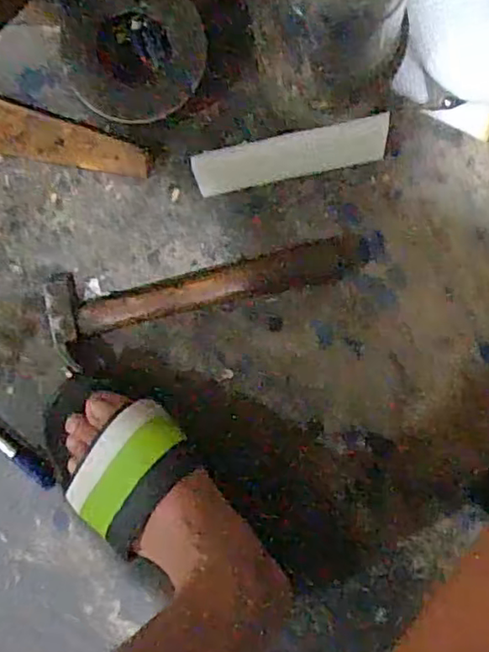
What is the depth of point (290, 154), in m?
0.49
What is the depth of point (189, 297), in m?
0.49
